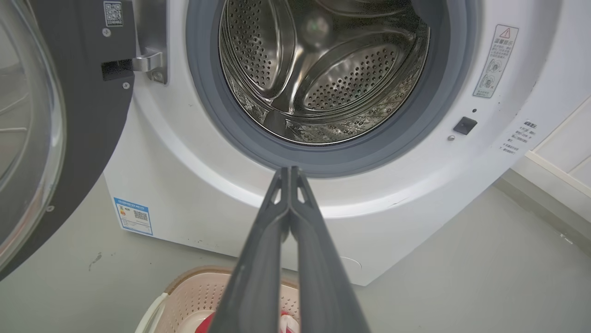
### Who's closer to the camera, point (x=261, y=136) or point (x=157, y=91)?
point (x=157, y=91)

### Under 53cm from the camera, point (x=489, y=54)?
Yes.

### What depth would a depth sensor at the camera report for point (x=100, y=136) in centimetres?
25

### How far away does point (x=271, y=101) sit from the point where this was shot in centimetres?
73

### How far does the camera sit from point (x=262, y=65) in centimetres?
67

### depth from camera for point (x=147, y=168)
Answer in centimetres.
38

